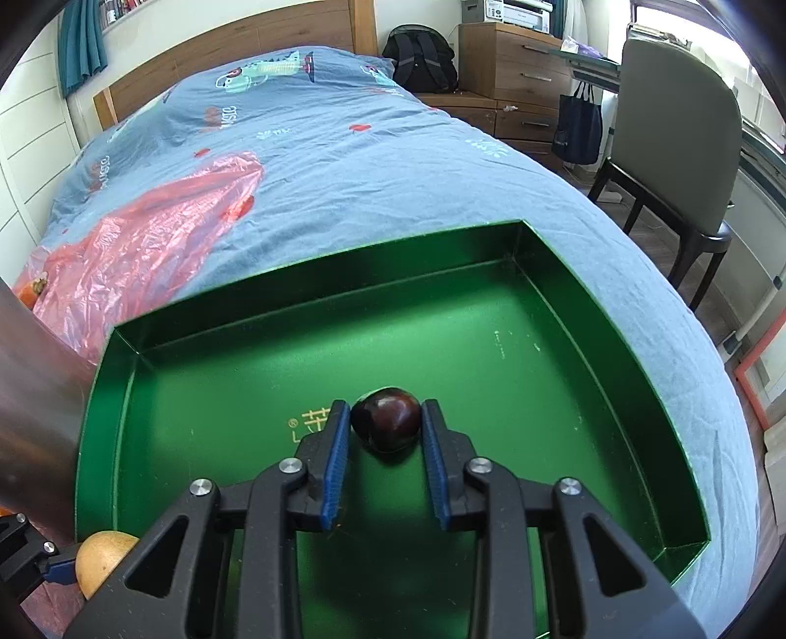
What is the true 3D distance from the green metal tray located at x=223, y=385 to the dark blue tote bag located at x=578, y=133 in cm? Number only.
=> 153
